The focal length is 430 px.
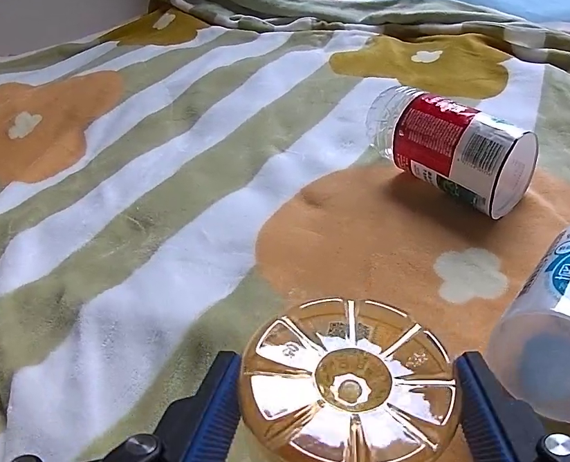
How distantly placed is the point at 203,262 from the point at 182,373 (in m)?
0.083

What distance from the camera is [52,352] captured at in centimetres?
20.7

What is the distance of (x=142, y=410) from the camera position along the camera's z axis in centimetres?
18.0

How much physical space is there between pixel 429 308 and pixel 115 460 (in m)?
0.179

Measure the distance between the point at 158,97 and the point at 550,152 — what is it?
1.522 feet

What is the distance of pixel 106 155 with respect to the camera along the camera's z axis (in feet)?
1.419

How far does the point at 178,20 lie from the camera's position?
0.762 metres

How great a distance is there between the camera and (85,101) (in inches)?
20.25

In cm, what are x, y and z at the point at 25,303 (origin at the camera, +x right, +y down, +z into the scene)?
(-17.6, 4.5, 24.3)

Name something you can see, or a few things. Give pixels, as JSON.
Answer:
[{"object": "clear orange cup", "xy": [346, 425]}]

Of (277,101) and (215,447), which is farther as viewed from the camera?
(277,101)

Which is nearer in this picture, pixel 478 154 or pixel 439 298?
pixel 439 298

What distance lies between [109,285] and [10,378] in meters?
0.088

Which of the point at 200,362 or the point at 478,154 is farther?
the point at 478,154

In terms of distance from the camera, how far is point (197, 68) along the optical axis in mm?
579

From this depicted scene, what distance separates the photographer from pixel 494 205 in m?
0.251

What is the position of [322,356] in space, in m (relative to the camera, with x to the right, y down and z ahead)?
(0.009, 0.032, 0.106)

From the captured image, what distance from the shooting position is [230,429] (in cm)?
9.9
